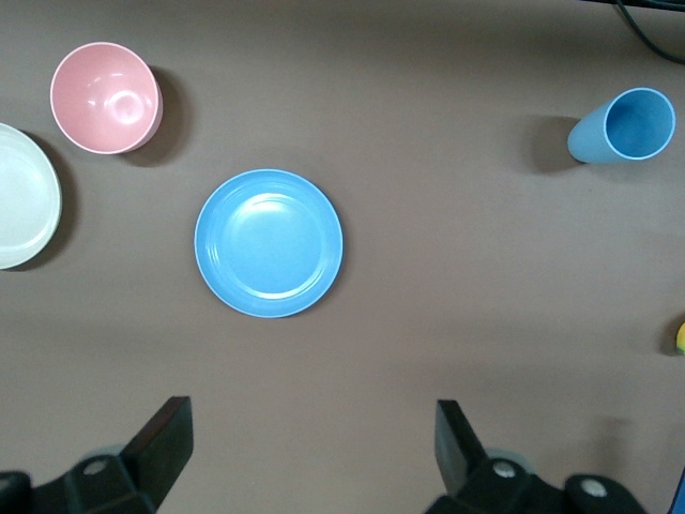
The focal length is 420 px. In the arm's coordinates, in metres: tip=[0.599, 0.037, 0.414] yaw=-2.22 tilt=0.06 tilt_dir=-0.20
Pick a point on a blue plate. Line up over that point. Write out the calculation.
Blue plate: pixel (268, 243)
Where the gripper would land: (343, 283)
Error right in the image ≈ -0.103 m
Error up in the image ≈ 0.058 m
Image right, in the arm's axes = (cos(yaw), sin(yaw)) = (cos(-2.22), sin(-2.22)) = (-0.605, -0.797)
Image up, in the arm's axes = (-sin(yaw), cos(yaw)) = (0.797, -0.605)
Move = error right × image right + error up × image up = -0.103 × (-0.605, -0.797) + 0.058 × (0.797, -0.605) = (0.109, 0.047) m
Goal = tip + move = (0.599, 0.037) + (0.109, 0.047) = (0.708, 0.084) m
Distance to move = √(0.109² + 0.047²) = 0.119 m
Lined up already (within 0.02 m)? 0.119 ≥ 0.02, so no
